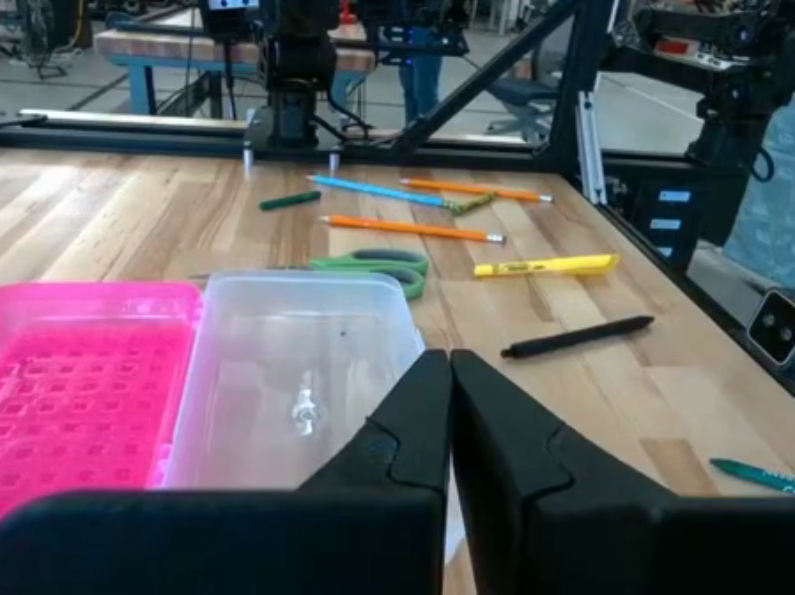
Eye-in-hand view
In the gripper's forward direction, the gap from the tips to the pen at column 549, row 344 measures 11 inches.
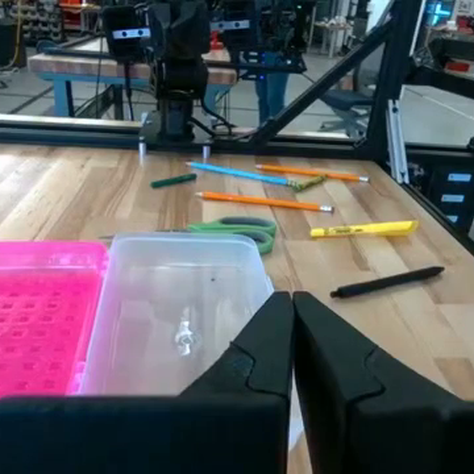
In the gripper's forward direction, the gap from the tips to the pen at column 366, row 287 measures 11 inches.
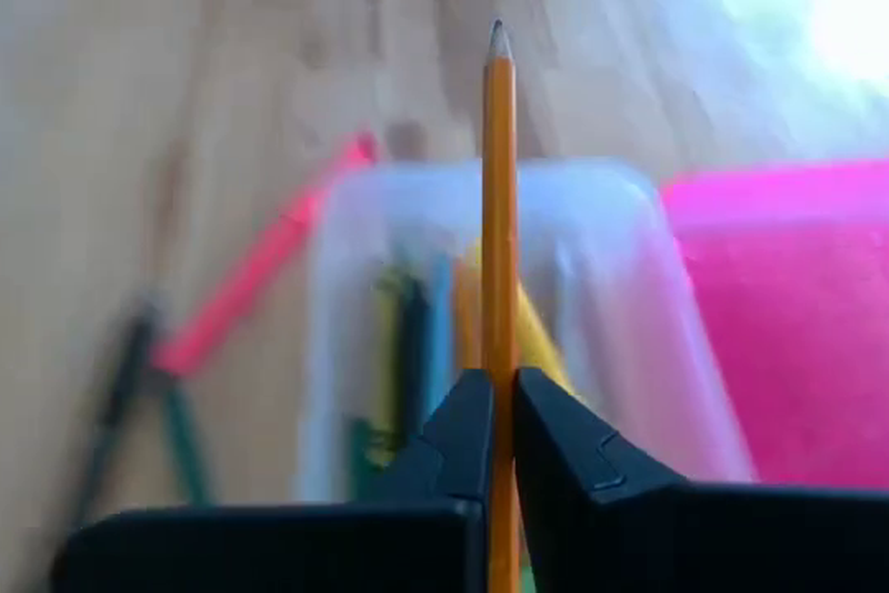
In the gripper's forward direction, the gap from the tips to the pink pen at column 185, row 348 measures 3 inches.
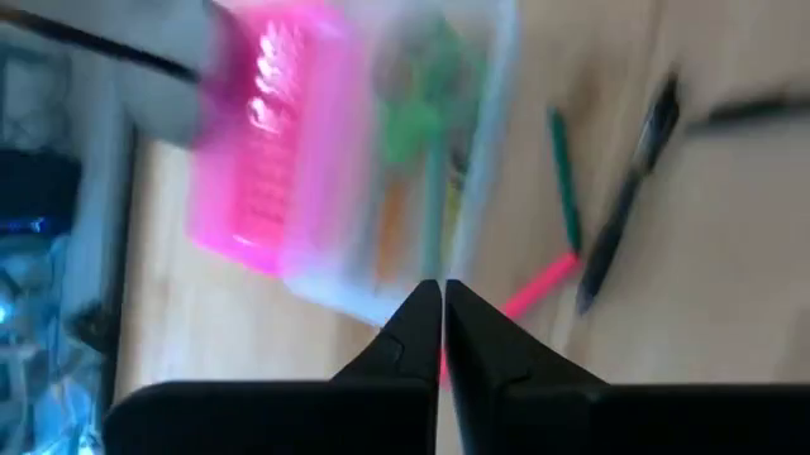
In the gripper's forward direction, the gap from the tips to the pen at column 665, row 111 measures 5 inches.
